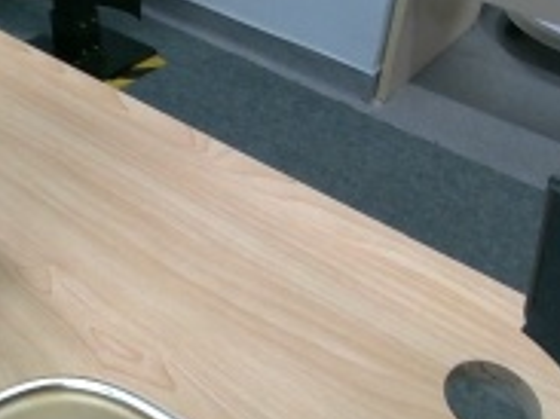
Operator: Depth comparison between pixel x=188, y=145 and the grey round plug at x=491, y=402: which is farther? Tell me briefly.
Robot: I'd go with pixel x=188, y=145.
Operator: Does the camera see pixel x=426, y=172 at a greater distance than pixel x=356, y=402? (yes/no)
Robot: yes
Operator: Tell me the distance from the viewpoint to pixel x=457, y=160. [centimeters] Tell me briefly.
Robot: 155.1 cm or so.
